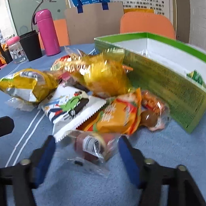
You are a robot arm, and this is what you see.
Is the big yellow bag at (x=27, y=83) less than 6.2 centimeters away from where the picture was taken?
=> nope
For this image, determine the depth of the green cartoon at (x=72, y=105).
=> The depth is 14.7 centimeters.
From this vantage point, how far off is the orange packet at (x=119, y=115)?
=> 14.5 centimeters.
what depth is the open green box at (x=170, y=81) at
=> 14.2 centimeters, roughly.
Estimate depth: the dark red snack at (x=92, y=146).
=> 11.4 centimeters from the camera.
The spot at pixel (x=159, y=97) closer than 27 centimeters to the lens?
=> yep
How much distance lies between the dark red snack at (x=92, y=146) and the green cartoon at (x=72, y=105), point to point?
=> Somewhere around 5.9 centimeters.
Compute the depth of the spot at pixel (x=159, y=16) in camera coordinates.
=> Approximately 54.2 centimeters.
